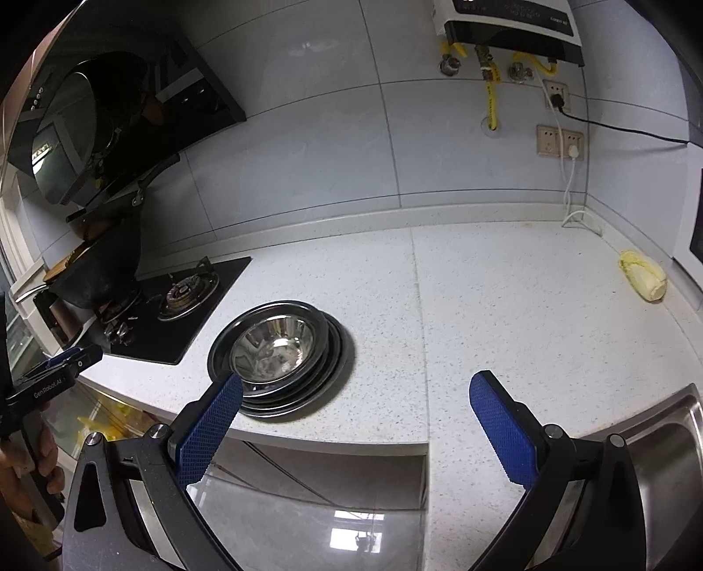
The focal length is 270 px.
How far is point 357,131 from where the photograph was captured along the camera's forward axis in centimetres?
56.7

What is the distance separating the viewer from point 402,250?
592 mm

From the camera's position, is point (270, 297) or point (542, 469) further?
point (270, 297)

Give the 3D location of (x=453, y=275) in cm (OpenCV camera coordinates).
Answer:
(18.5, -3.7, 47.9)

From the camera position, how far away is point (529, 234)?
0.553 meters

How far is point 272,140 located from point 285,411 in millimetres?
635

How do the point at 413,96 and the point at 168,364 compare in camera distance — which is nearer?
the point at 168,364

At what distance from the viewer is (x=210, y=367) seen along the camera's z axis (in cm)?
33.0

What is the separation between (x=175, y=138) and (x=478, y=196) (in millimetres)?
841

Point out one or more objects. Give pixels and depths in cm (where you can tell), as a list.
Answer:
- steel bowl (275,345): 39.5 cm
- cabbage (644,281)
- sink (668,444)

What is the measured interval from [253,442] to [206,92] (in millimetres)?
753

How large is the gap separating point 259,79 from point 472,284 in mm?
698

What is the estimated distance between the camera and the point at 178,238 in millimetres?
805

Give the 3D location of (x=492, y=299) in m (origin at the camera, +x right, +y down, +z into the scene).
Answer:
(0.229, 0.006, 0.405)

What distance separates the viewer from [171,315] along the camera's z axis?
1.795ft

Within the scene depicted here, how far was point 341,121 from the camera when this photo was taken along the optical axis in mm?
555

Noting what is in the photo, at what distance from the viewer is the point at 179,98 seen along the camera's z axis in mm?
449

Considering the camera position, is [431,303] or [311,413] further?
[431,303]
